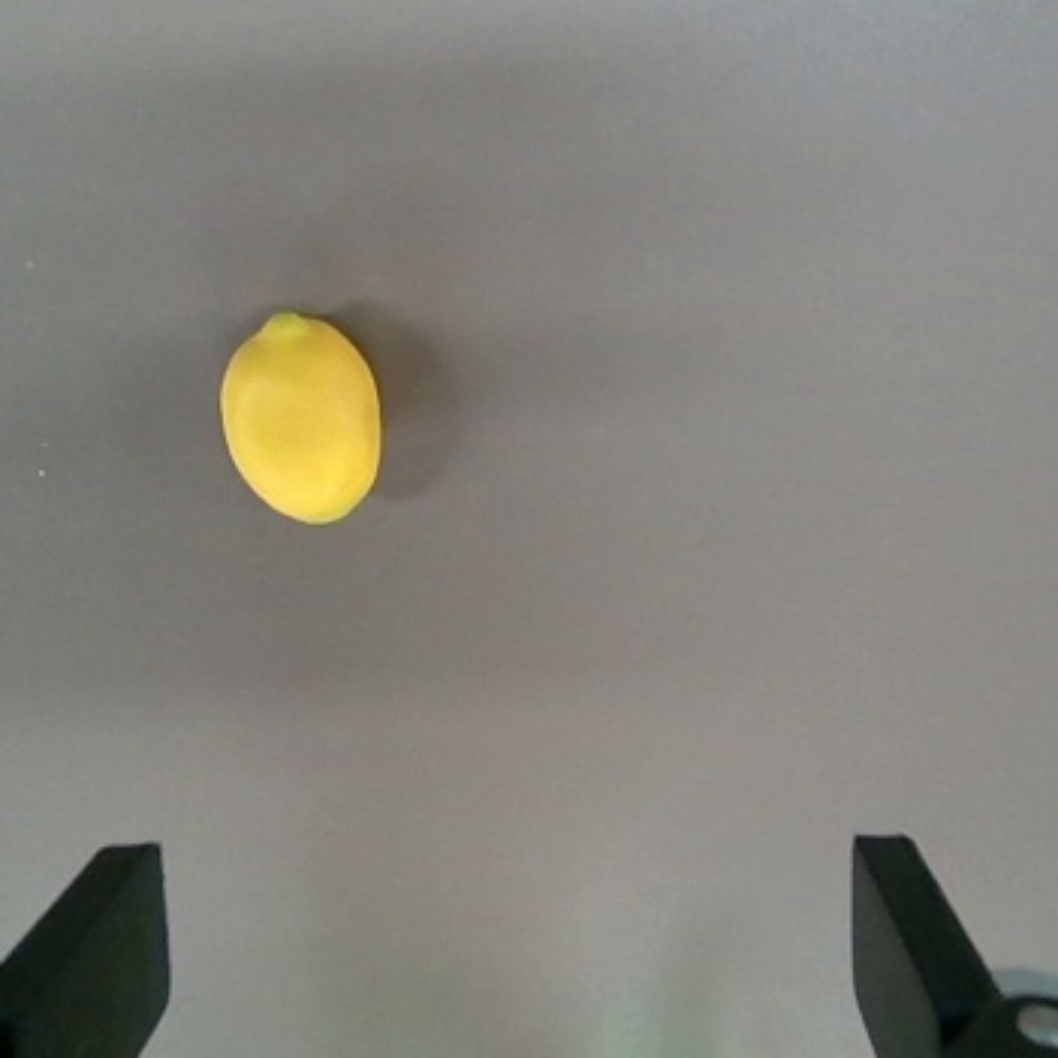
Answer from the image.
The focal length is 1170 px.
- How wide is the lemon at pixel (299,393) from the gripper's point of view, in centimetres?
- 6.2 cm.
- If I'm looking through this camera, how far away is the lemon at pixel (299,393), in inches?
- 18.4 in.
